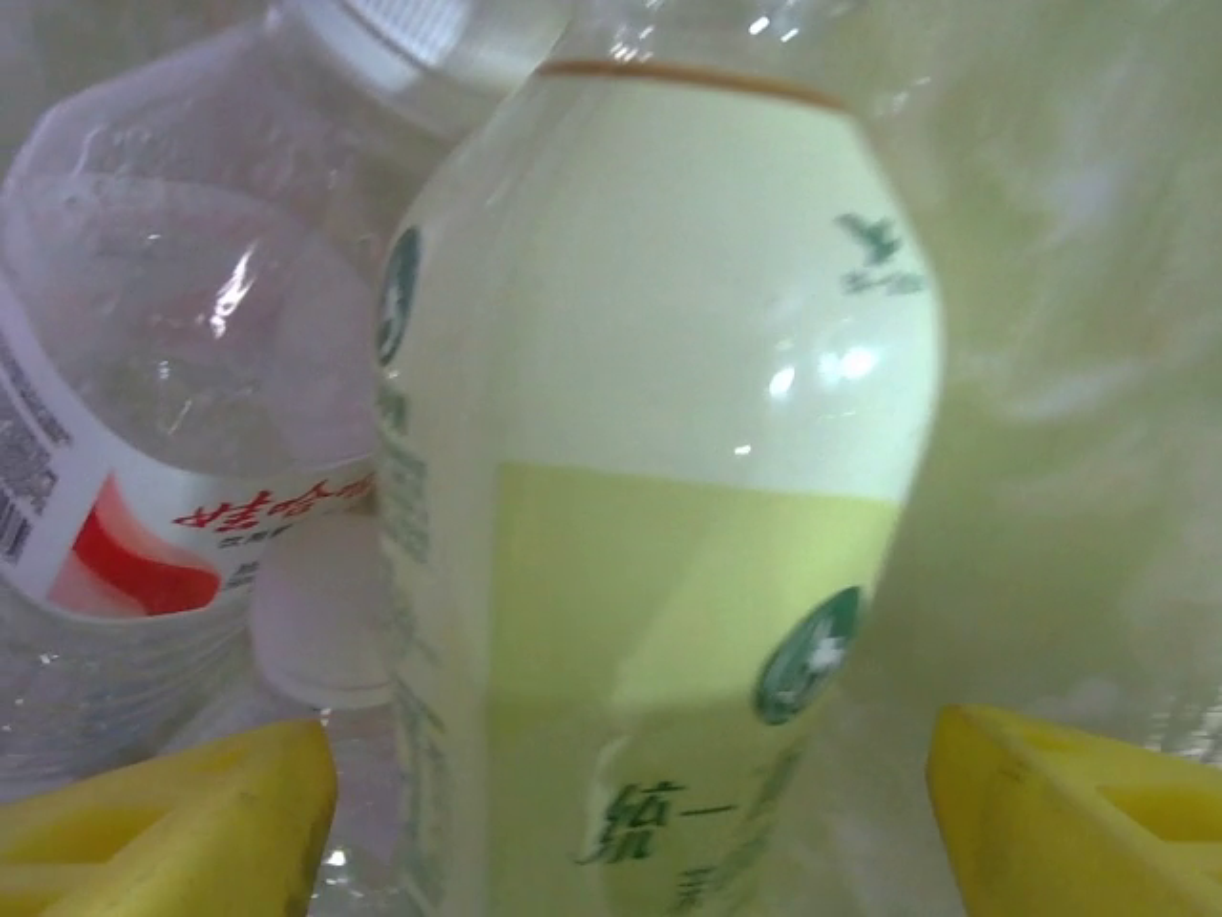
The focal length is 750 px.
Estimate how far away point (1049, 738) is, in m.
0.079
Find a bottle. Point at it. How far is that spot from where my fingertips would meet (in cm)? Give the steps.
Where the fingertips would meet: at (630, 751), depth ≈ 9.3 cm
Bottle: at (659, 329), depth ≈ 6.1 cm
Ahead = object depth - fingertip depth = 6.1 - 9.3 = -3.2 cm
Right of the fingertips ≈ 0.2 cm
Down from the fingertips ≈ -4.7 cm
Straight-line distance = √(ahead² + right² + down²) = √((-3.2)² + 0.2² + (-4.7)²) = 5.7 cm
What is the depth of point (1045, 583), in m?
0.106
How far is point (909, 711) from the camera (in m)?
0.120
